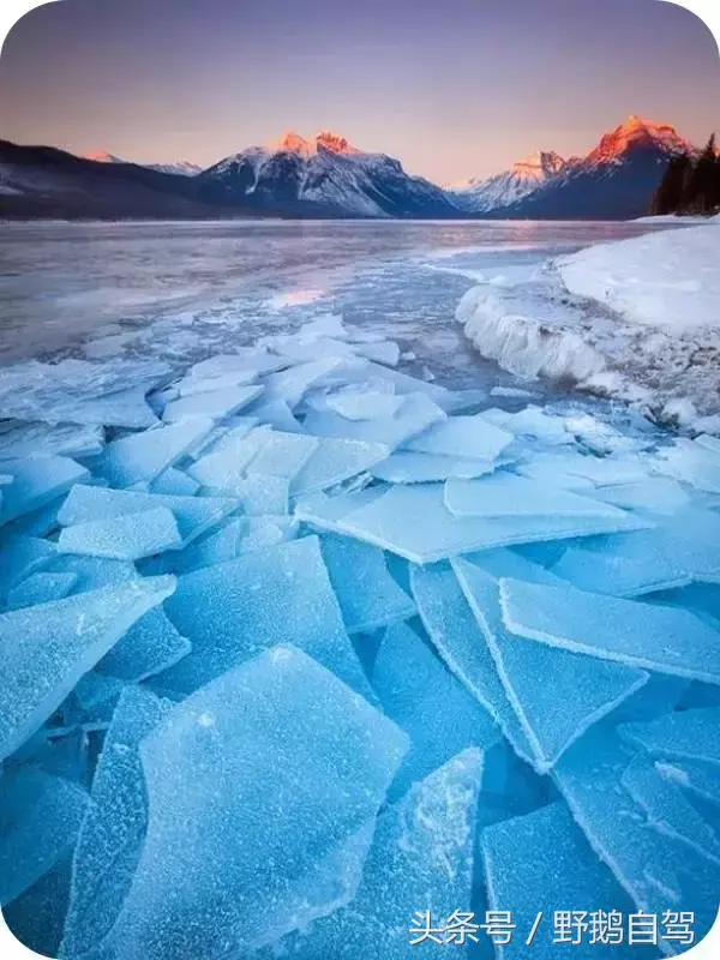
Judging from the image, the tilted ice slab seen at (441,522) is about 1.03 meters long.
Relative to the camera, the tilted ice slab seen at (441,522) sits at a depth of 1.91 meters.
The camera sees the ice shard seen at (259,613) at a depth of 1.67 meters.
